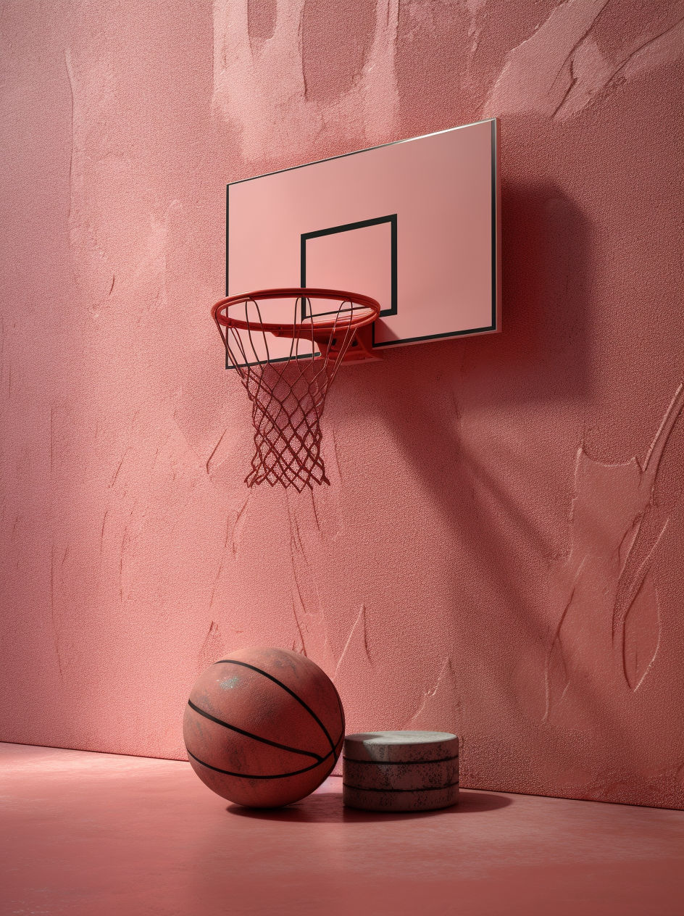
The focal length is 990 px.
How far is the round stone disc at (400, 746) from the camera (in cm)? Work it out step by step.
Opposite edges: (343, 746), (458, 746)
Physical span: about 31.5 cm
Apparent span = 458 - 343 = 115 px
Depth = focal length * physical span / apparent span = 990 * 31.5 / 115 = 271.2 cm
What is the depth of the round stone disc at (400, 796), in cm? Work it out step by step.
Opposite edges: (343, 798), (458, 796)
Physical span: about 31.4 cm
Apparent span = sqrt((458 - 343)^2 + (798 - 796)^2) = 115 px
Depth = focal length * physical span / apparent span = 990 * 31.4 / 115 = 270.3 cm
